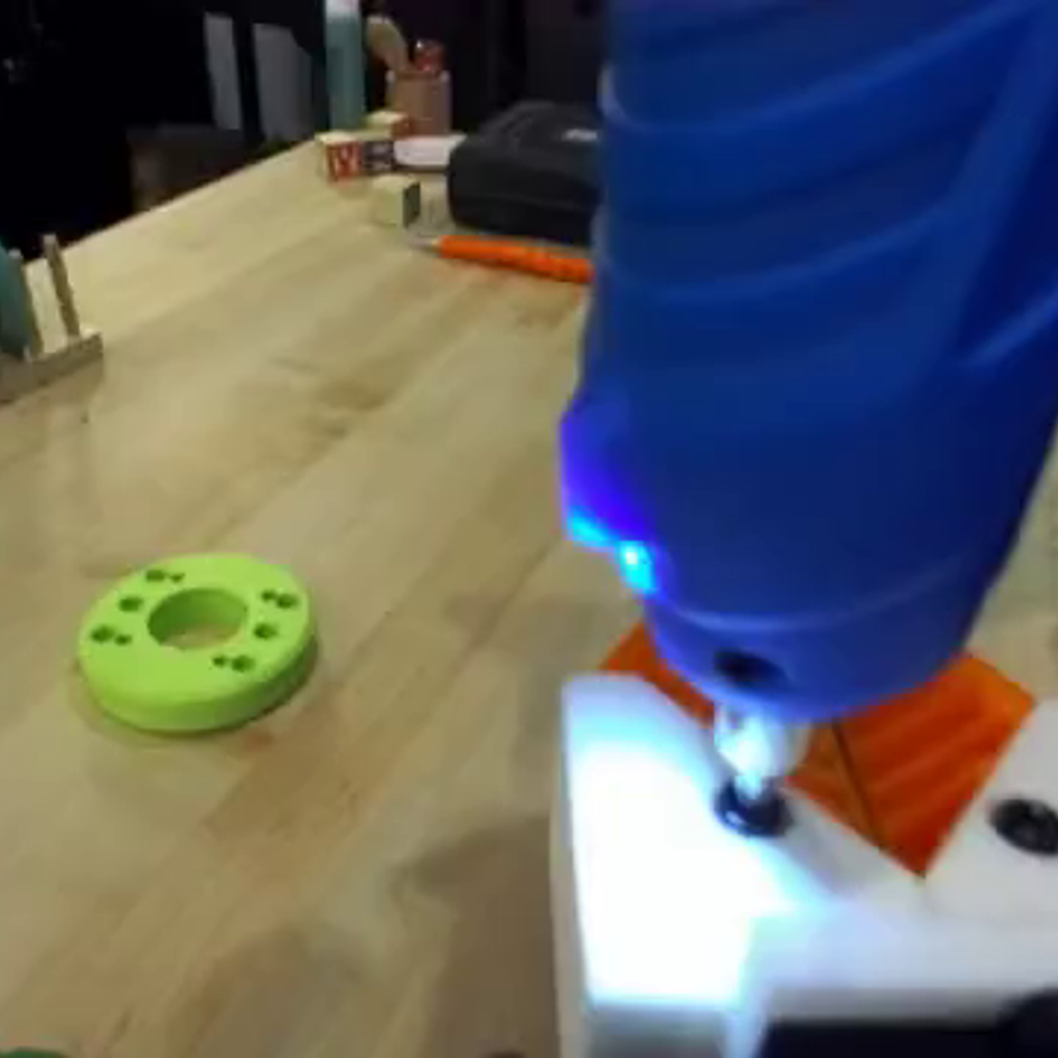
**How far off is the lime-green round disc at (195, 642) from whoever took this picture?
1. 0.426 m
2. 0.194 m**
1. 0.426 m

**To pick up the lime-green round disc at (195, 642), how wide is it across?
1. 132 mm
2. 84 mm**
2. 84 mm

